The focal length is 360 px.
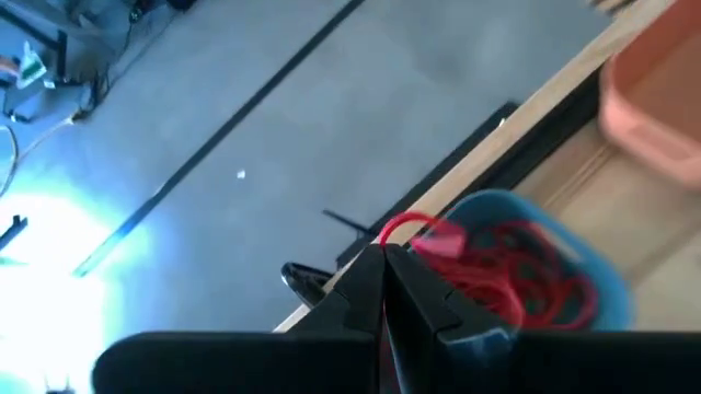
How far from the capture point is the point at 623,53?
0.690ft

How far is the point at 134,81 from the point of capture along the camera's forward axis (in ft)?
7.14

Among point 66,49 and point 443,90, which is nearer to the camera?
point 443,90

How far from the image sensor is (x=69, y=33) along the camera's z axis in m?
2.30

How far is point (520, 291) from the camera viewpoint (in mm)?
223

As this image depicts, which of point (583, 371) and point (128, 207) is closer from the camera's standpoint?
point (583, 371)

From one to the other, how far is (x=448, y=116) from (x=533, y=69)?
12.45 inches

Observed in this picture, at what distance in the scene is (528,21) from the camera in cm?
125.5

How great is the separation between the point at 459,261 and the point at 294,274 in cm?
12.3

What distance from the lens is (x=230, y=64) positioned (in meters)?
1.85

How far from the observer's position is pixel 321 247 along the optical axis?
1301mm

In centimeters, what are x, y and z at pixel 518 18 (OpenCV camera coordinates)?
(60.1, -66.0, 127.5)

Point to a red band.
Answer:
[405, 216]

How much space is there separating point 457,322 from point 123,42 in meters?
3.03

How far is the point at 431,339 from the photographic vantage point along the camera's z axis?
2.43 inches

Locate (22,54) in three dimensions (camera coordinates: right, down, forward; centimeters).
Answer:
(-235.8, -104.1, 251.2)

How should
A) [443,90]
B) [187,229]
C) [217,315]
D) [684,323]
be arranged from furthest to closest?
[187,229], [217,315], [443,90], [684,323]

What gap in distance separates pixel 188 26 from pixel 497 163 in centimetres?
239.9
